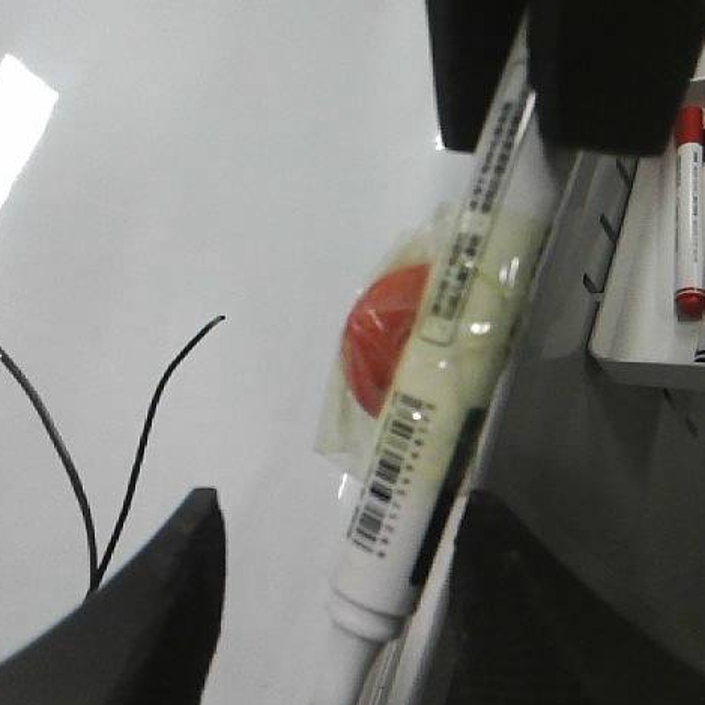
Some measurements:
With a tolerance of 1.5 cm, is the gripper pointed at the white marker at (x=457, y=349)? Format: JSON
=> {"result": false}
